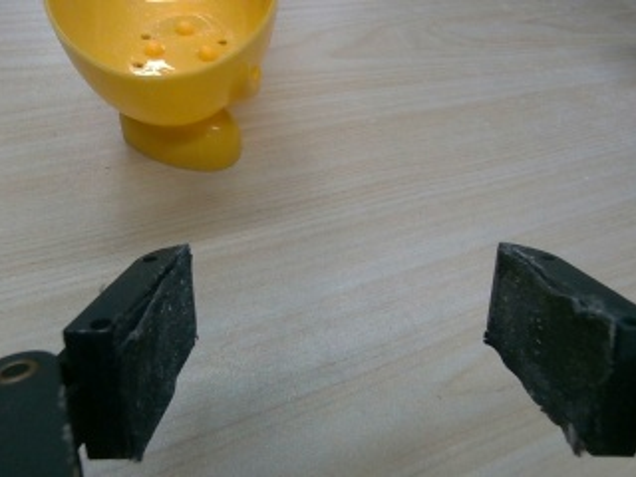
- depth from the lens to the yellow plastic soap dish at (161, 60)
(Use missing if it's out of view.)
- about 15.3 centimeters
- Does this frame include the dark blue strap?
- no
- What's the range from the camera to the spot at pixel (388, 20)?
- about 29.6 centimeters
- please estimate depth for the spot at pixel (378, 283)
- about 16.0 centimeters
